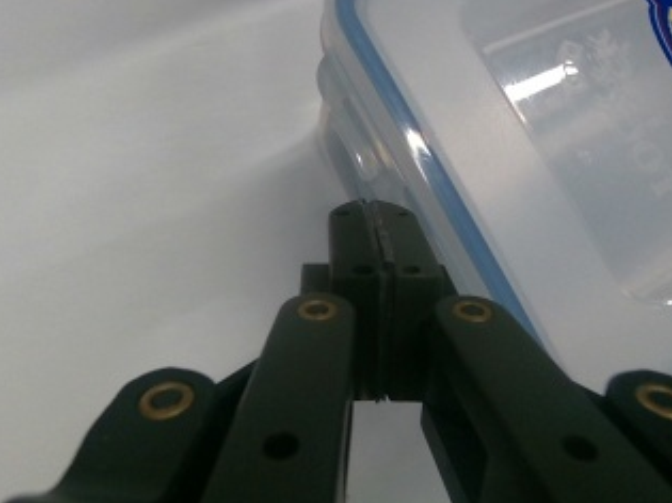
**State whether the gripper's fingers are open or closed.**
The gripper's fingers are closed.

**At what distance from the camera does the container near x=568, y=156 appear? [m]**
0.181 m

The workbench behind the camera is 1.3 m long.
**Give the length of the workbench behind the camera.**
1.3 m

**From this vantage point, how far off is the surface at x=101, y=258? [m]**
0.150 m

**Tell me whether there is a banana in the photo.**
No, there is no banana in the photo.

**How far into the scene is the surface at x=82, y=188, counting from the camera? [m]**
0.152 m

**What depth does the camera see the surface at x=306, y=374 at? [m]**
0.064 m

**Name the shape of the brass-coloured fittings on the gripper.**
Round, like rings

